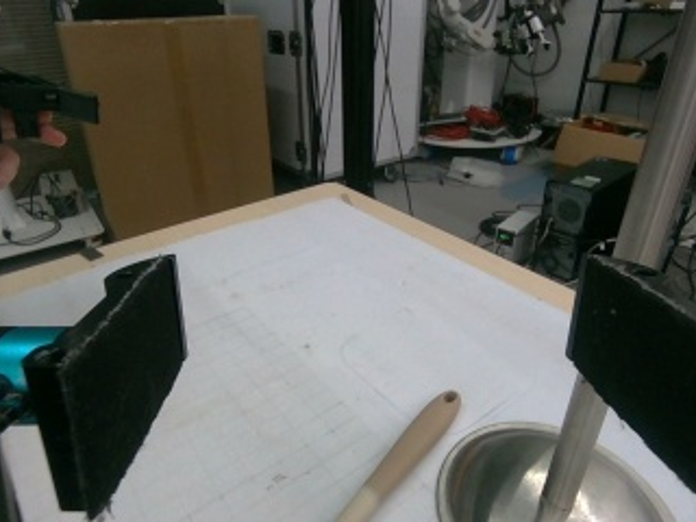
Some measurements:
What is the distance between the camera and the point at [577, 446] (m)? Round it.
Answer: About 0.3 metres.
Say the depth of the point at [227, 72]. In m, please. Round it.
Answer: Looks like 1.8 metres.
How far away does the point at [409, 340] sit from the point where this was shot (m)? Round it.
Answer: That's 0.5 metres.
The point at [227, 72] from the point at [146, 214], distance (m)? Round it.
Answer: I get 0.7 metres.
nearer the camera? the point at [103, 392] or the point at [146, 214]
Answer: The point at [103, 392] sits closer.
